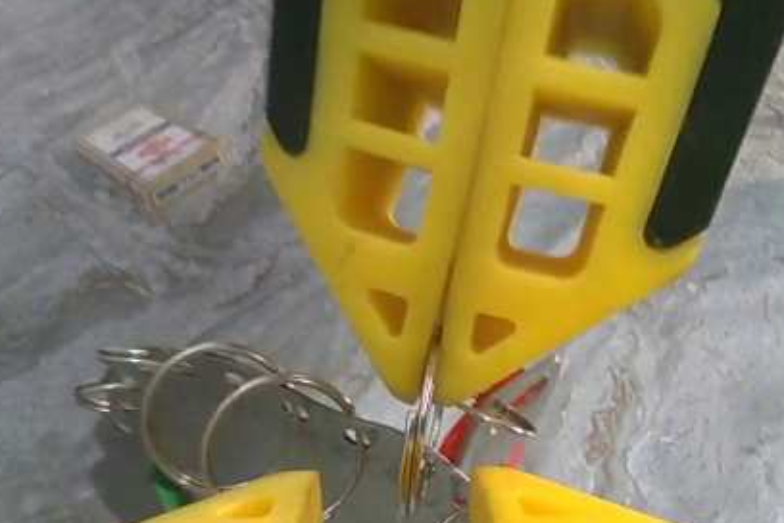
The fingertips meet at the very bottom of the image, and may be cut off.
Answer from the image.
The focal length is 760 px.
Aligning the TCP with the small red-and-white card requires a shift to the left.
The forward distance from the fingertips along the gripper's pointing direction to the small red-and-white card is 369 mm.
